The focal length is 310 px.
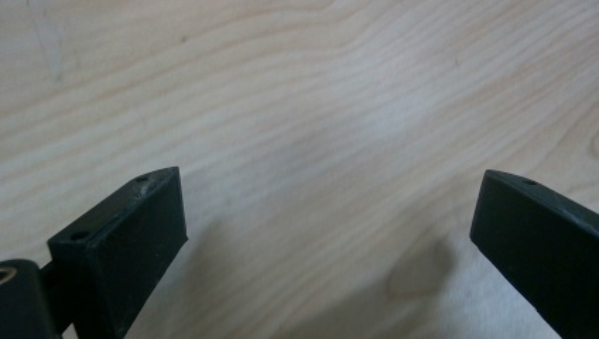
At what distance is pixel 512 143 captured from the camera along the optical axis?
0.392 ft

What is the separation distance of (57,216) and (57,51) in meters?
0.080

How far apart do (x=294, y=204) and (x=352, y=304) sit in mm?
38

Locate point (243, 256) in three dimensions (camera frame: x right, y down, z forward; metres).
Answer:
(-0.019, 0.029, 0.103)

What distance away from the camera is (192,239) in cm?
10.5

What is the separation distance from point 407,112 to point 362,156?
0.028 metres

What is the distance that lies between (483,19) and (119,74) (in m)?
0.170

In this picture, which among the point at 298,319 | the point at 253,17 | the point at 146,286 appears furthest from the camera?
the point at 253,17

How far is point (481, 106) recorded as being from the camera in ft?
0.414

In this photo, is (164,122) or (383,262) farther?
(164,122)

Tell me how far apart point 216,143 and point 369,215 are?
6.4 cm

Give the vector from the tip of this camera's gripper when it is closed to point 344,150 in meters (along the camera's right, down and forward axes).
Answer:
(0.007, -0.015, 0.005)

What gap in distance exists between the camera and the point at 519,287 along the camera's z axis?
2.96 inches

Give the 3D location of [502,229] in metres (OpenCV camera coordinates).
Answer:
(0.053, 0.016, 0.079)

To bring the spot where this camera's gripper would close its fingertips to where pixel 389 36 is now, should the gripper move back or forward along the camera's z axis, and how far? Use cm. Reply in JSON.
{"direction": "forward", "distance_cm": 2.7}

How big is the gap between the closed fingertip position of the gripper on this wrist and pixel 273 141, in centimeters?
2.8

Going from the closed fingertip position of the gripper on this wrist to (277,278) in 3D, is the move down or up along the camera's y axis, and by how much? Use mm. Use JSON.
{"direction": "down", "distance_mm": 28}

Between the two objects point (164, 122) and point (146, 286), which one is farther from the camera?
point (164, 122)

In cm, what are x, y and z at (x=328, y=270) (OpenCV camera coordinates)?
(1.0, 3.3, 10.1)

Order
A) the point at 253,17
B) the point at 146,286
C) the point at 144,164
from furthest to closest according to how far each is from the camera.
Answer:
the point at 253,17 → the point at 144,164 → the point at 146,286

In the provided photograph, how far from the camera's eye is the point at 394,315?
96mm

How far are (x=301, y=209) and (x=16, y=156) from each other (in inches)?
4.40

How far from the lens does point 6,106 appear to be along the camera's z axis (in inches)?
4.96

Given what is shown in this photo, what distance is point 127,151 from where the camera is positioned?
0.118 meters

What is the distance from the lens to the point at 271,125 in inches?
4.82

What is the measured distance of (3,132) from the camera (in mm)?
121

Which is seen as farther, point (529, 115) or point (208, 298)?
point (529, 115)
